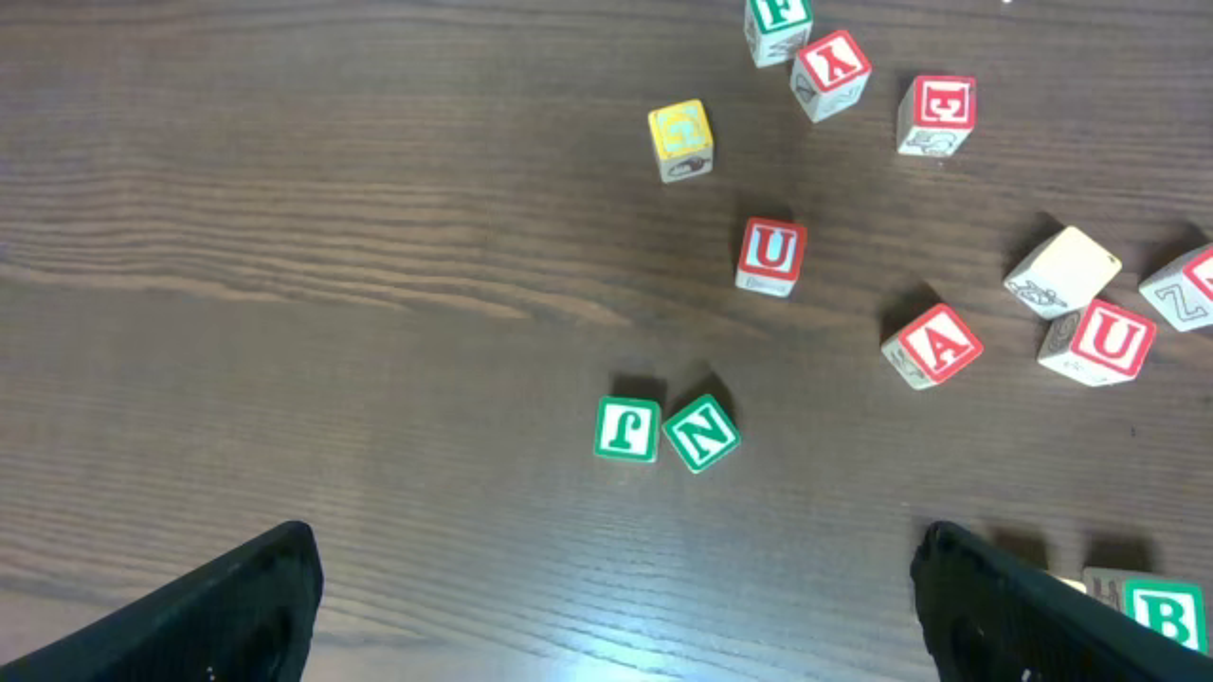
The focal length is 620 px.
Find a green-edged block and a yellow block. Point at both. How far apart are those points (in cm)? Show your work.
Green-edged block: pixel (702, 432), depth ≈ 30.4 cm
Yellow block: pixel (679, 129), depth ≈ 33.6 cm
Offset across the image ≈ 16.1 cm
Depth offset = 33.6 − 30.4 = 3.2 cm
Distance = √(offset across the image² + depth offset²) = √(16.1² + 3.2²) = 16.4 cm
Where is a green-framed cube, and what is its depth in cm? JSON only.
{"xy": [1164, 603], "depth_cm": 26.3}
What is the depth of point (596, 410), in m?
0.34
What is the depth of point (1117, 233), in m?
0.32
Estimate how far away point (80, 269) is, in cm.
41.2
